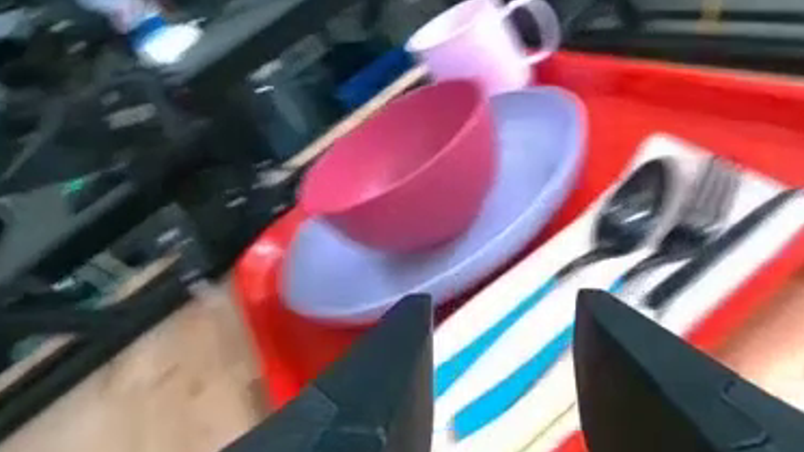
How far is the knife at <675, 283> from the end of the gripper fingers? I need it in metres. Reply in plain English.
I estimate 0.263 m.

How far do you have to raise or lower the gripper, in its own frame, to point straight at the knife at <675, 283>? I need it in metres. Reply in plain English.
Go 0.106 m down.

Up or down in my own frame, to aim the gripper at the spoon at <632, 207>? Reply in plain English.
It's down in the gripper's frame.

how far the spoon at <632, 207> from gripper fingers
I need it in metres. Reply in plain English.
Something like 0.298 m.

